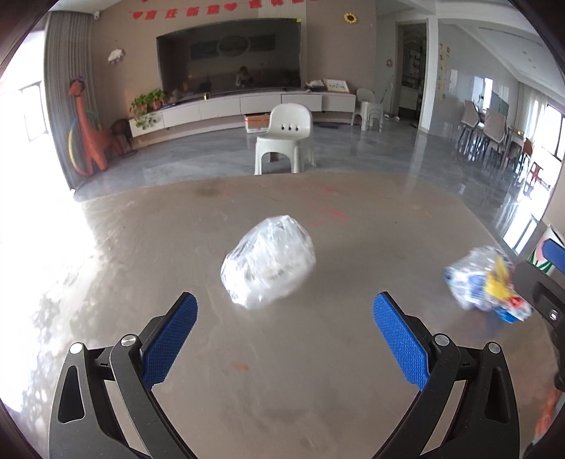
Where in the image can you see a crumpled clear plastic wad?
(268, 261)

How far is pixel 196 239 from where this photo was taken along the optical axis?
28.3 cm

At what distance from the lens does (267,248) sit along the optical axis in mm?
198

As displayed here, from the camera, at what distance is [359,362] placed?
160 mm

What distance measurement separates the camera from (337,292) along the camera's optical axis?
8.63 inches

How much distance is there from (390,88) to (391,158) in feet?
9.600

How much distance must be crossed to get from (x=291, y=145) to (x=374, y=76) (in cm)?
223.0

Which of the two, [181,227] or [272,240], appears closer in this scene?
[272,240]

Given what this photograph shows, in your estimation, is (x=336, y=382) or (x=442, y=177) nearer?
(x=336, y=382)

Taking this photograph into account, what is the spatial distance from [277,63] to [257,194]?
7.670 ft

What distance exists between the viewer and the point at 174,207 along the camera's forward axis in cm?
34.8

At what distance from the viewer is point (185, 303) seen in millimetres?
94

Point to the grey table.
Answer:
(283, 371)

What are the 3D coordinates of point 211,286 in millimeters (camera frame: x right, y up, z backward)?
(-79, -55, -226)

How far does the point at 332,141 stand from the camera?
1.899 meters

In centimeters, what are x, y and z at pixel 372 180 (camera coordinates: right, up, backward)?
(18.3, 11.4, -41.0)

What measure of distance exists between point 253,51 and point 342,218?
2443 mm

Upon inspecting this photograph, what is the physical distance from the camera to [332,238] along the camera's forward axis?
11.12 inches

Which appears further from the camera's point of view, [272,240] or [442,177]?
[442,177]
